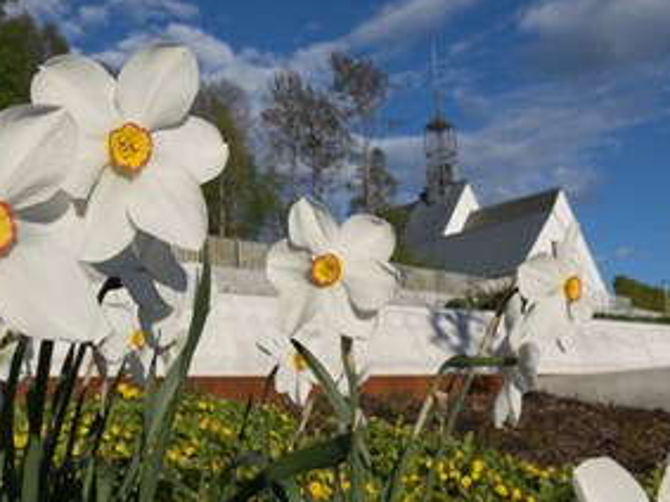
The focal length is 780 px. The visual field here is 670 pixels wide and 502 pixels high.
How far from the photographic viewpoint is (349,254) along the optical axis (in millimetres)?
1410

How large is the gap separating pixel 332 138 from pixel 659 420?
23.1m

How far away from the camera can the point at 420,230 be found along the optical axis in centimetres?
3628

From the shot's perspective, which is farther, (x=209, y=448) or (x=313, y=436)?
(x=313, y=436)

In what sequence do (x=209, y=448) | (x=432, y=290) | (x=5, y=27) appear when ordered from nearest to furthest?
(x=209, y=448) < (x=432, y=290) < (x=5, y=27)

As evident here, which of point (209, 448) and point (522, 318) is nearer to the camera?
point (522, 318)

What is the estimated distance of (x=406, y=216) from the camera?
3530 cm

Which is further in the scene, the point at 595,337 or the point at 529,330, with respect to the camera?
the point at 595,337

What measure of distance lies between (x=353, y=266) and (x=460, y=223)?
3453cm

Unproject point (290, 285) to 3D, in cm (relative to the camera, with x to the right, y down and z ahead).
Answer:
(-7, 6, 141)

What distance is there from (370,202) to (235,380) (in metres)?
23.4

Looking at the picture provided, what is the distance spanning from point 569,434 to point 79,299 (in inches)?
201

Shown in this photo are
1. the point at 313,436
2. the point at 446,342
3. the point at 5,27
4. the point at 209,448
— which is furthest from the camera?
the point at 5,27

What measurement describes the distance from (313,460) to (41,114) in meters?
0.41

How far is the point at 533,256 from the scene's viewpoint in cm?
152

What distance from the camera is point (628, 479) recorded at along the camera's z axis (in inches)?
26.0

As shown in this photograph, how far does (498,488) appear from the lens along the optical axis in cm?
321

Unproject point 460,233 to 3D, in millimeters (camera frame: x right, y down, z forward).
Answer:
(5516, -754, 33461)

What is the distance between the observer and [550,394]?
688cm

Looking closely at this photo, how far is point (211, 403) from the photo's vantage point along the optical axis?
4604mm

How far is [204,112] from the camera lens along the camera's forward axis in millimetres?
27013

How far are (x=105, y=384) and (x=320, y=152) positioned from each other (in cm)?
2725

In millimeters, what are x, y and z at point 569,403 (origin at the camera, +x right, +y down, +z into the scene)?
(1983, 1296, 6401)
